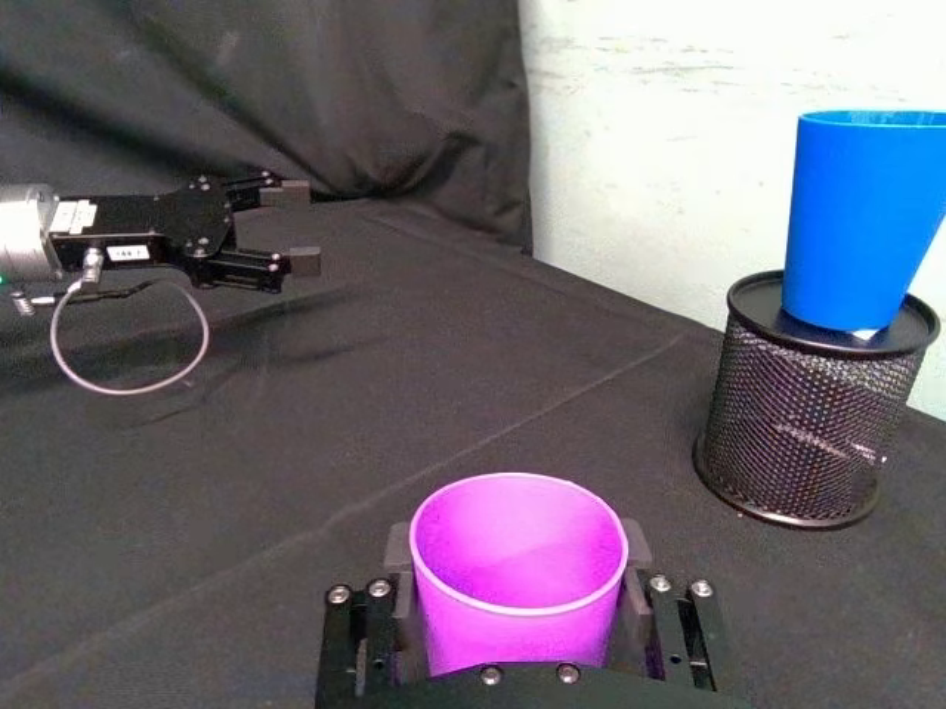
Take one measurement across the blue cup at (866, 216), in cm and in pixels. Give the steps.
True size: about 9.4 cm
Edges: (857, 330), (876, 111)
Size in pixels = sqrt((876 - 857)^2 + (330 - 111)^2) = 220 px
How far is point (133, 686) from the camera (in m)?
0.22
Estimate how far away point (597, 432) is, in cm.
34.6
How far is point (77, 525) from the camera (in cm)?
29.3
